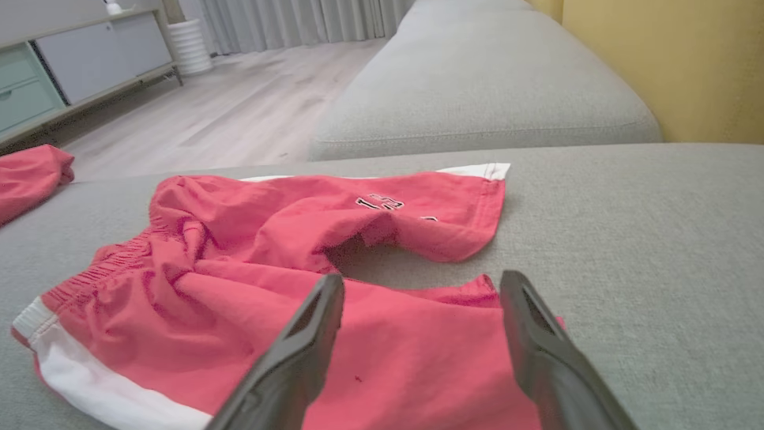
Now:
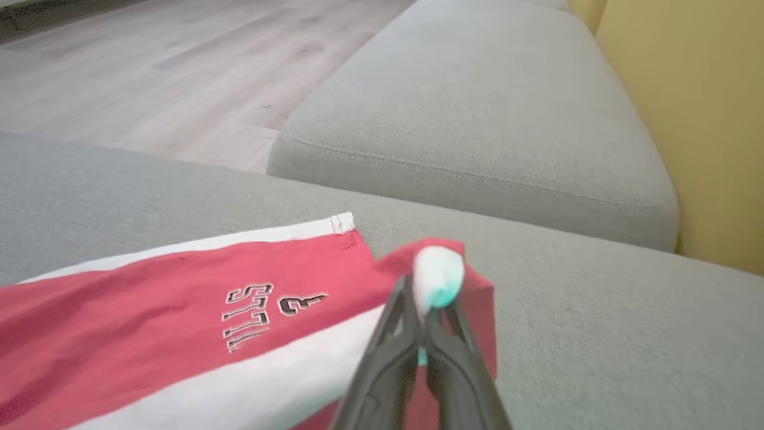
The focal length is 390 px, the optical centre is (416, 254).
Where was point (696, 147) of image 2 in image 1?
[660, 72]
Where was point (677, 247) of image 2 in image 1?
hidden
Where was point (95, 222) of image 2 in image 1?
hidden
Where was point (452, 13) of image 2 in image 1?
[429, 31]
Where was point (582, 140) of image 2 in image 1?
[559, 88]
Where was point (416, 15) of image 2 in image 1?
[399, 40]
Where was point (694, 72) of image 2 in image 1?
[644, 15]
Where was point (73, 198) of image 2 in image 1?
hidden
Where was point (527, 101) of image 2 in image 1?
[506, 72]
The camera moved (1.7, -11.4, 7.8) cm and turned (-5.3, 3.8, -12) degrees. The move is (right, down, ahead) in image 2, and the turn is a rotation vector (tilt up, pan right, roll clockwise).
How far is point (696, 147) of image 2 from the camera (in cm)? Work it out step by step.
Same point in image 1: (660, 72)
Lens distortion: small
Corrected for the turn = (660, 72) rotated by (5.3, -3.8, 12) degrees = (670, 88)
Disparity in y = 88 - 147 = -59 px
Pixels from centre = 88 - 254 = -166 px
Depth = (focal length * move down - pixels from centre * move ahead) / disparity = (390 * (-11.4) - (-166) * 7.8) / (-59) = (-4446 - (-1294.8)) / (-59) = -3151.2 / (-59) = 53.4 cm
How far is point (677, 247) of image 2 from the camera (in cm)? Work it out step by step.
Same point in image 1: hidden, so can't triangulate
Depth ≈ 52.3 cm
